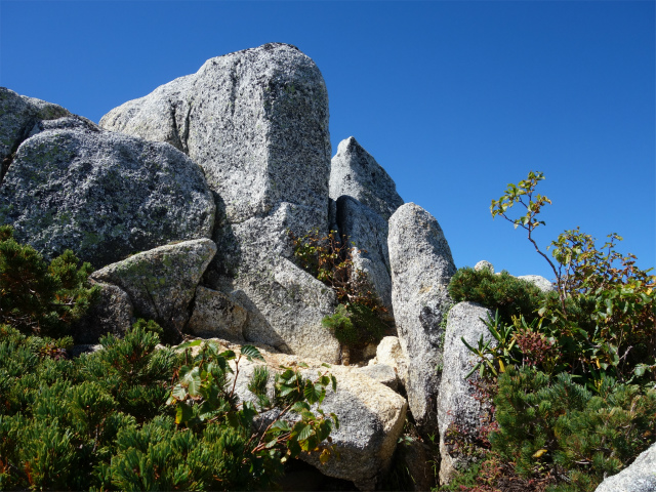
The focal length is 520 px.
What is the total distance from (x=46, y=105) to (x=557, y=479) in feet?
40.2

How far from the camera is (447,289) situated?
27.7 ft

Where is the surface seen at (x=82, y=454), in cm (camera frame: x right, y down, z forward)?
(-174, 148, 369)

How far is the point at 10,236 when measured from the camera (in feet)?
26.3

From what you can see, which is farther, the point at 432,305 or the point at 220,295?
the point at 220,295

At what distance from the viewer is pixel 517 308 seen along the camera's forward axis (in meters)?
7.48

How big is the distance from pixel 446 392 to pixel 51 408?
5.15 metres

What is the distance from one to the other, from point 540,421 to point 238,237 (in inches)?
293

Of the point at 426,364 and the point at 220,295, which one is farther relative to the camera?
the point at 220,295

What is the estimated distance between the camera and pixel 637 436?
4.77 m

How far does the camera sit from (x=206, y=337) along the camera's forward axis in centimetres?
972

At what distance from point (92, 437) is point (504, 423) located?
3906mm

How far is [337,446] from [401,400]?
1.32m

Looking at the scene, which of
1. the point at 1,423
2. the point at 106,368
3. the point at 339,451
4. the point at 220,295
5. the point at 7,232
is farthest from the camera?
the point at 220,295

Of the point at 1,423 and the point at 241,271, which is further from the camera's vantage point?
the point at 241,271

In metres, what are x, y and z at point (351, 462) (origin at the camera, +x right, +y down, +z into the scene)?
(0.29, 2.76, 6.61)

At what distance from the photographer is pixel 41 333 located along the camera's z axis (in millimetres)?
7684

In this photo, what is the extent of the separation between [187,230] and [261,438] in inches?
277

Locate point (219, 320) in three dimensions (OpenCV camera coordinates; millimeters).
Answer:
(-2079, 1429, 9977)

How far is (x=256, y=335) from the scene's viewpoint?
10.4 meters

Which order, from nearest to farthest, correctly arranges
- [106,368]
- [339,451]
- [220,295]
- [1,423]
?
[1,423]
[106,368]
[339,451]
[220,295]

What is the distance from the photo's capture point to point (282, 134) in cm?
1159

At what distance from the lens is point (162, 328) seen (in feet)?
29.9
